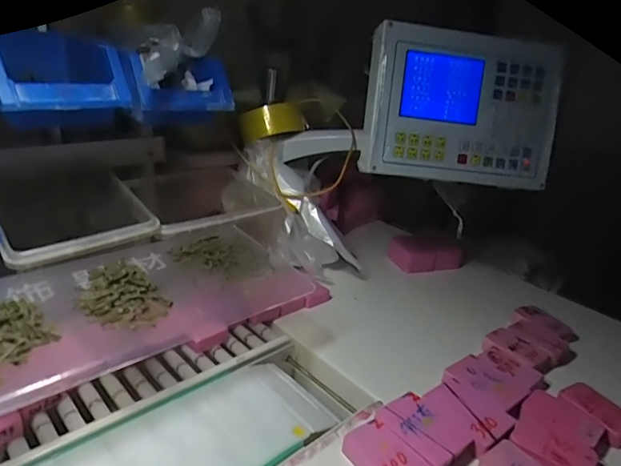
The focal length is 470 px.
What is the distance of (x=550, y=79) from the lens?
24.38 inches

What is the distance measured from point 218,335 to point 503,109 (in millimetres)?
464

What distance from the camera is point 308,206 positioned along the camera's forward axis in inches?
28.25

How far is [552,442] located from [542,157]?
372mm

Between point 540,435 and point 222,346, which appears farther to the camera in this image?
point 222,346

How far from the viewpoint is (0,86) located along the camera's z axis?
424mm

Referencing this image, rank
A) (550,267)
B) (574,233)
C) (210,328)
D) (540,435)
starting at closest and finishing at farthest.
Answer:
(540,435) → (210,328) → (574,233) → (550,267)

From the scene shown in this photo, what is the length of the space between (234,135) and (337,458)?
0.486 metres

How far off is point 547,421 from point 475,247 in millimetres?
483

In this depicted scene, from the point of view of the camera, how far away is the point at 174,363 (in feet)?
1.732

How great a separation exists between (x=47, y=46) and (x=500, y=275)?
750 mm

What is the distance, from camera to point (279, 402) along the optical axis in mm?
477

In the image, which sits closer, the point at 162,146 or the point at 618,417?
the point at 618,417

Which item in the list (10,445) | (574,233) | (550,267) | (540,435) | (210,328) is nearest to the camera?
(10,445)

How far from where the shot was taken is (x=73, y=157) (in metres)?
0.636

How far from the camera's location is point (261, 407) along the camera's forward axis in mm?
467

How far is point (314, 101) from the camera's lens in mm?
822

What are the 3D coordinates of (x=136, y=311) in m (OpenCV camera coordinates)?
(-0.158, 0.072, 0.424)

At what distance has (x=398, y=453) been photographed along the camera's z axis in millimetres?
421

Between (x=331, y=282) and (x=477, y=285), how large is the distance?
0.257 metres

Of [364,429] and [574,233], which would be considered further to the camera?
[574,233]

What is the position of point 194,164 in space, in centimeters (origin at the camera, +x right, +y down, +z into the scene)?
(-18.7, -11.0, 74.7)

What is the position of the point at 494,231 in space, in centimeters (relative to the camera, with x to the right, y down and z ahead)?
(33.0, -0.2, 83.8)
